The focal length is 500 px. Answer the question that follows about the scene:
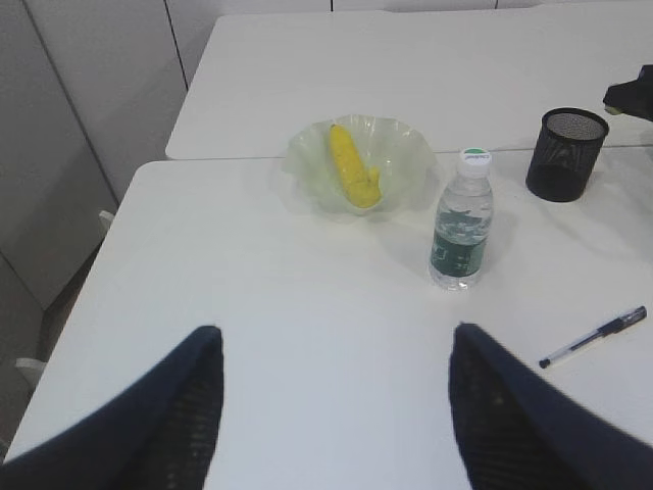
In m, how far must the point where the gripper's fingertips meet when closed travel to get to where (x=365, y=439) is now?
0.399

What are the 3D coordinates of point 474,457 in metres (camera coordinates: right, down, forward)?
(0.030, 0.047, 0.103)

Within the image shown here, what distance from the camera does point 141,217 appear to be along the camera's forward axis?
0.725 metres

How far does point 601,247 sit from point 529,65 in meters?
0.512

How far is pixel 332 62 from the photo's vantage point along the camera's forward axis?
1059 millimetres

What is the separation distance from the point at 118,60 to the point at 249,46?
43.2 centimetres

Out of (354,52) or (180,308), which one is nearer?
(180,308)

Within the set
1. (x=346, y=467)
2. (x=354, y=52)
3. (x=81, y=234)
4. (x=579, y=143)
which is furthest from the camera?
(x=81, y=234)

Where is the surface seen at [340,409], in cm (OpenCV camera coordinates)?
(1.3, 18.1, 50.2)

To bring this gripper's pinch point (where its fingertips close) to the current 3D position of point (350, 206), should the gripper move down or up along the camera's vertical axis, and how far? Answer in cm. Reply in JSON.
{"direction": "up", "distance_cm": 6.1}

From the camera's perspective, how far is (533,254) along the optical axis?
644 millimetres

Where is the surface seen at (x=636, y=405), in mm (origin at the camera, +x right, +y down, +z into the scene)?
(303, 174, 495)

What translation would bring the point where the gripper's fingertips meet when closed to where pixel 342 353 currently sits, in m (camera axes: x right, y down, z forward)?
(0.014, 0.105, 0.427)

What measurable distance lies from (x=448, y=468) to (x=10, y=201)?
1.213 metres

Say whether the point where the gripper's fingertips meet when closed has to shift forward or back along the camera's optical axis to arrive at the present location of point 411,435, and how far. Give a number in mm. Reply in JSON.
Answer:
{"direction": "forward", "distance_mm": 360}

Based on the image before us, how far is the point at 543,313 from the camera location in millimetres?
578

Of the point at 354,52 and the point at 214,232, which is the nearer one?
the point at 214,232

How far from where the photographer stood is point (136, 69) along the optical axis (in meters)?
1.358

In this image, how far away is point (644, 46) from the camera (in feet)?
3.471

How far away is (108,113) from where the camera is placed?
145.5 centimetres

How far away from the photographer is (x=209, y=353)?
0.348ft

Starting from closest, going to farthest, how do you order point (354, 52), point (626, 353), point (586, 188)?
point (626, 353) < point (586, 188) < point (354, 52)

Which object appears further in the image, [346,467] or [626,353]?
[626,353]

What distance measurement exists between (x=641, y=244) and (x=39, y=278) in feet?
4.557

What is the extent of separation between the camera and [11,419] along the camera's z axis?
4.203 feet

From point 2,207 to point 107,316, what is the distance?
82.1 cm

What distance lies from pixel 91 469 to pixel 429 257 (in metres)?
0.602
